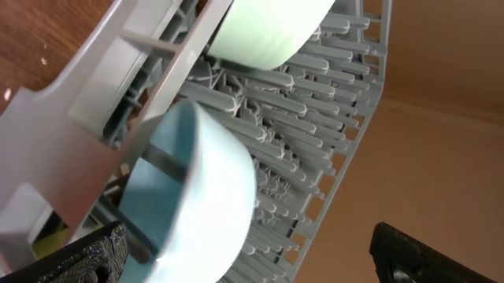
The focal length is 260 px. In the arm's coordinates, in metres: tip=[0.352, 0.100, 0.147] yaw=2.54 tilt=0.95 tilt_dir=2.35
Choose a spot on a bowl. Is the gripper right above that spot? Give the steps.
Bowl: pixel (209, 196)
Going straight down, the gripper lands at: (196, 201)
Offset right in the picture ≈ 0.008 m
Offset up in the picture ≈ -0.002 m
Picture right, in the arm's axes = (cos(yaw), sin(yaw)) = (cos(2.54), sin(2.54)) = (-0.824, 0.566)
Picture up, in the arm's axes = (-sin(yaw), cos(yaw)) = (-0.566, -0.824)
Move = offset right × picture right + offset up × picture up = 0.008 × (-0.824, 0.566) + (-0.002) × (-0.566, -0.824) = (-0.005, 0.006) m
Goal = tip + move = (0.352, 0.100) + (-0.005, 0.006) = (0.347, 0.106) m
Distance to move = √((-0.005)² + 0.006²) = 0.008 m
Lined up (within 0.02 m)? 0.008 < 0.02, so yes
